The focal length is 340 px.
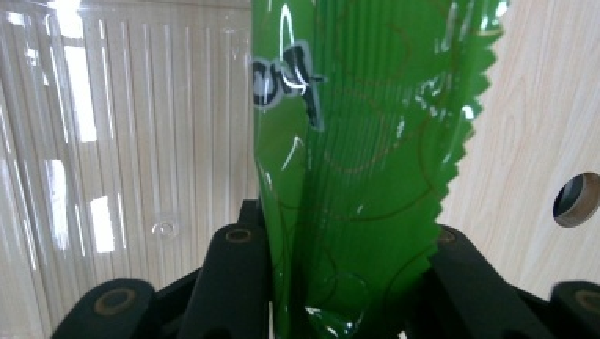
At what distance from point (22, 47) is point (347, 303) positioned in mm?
192

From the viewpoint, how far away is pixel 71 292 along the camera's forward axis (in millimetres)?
208

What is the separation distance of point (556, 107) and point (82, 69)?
305 millimetres

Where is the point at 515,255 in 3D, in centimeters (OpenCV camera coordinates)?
(18.0, 7.1, 28.9)

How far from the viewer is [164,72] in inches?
7.04

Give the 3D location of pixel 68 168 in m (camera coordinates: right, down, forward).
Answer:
(-0.128, 0.000, 0.184)

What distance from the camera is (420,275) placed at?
67mm

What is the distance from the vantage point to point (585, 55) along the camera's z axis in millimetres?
237

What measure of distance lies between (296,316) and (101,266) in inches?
7.28

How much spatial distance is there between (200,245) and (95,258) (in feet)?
0.205

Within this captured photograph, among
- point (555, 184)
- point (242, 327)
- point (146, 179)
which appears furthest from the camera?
point (555, 184)

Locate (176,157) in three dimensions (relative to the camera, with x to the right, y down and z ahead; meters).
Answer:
(-0.071, -0.007, 0.196)

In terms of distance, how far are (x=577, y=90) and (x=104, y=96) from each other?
0.310 meters

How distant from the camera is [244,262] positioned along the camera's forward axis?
68 millimetres

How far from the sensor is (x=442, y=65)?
0.162 ft

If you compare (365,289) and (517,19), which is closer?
(365,289)

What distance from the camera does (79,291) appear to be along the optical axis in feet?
0.686

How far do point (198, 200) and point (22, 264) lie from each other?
108 mm

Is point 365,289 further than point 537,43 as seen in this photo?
No

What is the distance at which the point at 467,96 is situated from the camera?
0.051 metres

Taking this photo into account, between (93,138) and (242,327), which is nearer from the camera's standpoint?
(242,327)

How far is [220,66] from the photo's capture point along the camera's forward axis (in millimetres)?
184

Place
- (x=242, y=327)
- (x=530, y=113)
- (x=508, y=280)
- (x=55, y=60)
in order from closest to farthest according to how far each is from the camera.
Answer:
(x=242, y=327) < (x=55, y=60) < (x=530, y=113) < (x=508, y=280)
